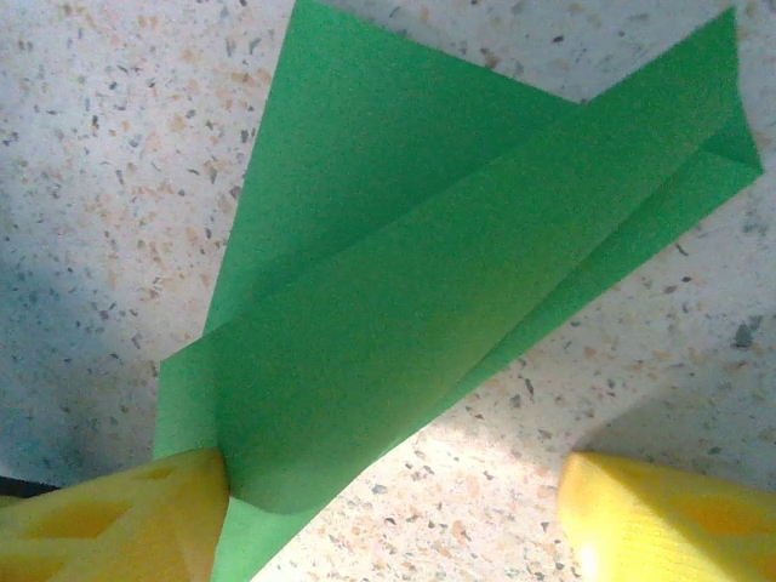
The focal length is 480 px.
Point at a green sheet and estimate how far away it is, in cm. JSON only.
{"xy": [449, 279], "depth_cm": 7.7}
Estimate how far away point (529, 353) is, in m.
0.09
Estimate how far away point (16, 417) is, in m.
0.16
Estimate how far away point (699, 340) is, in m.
0.08
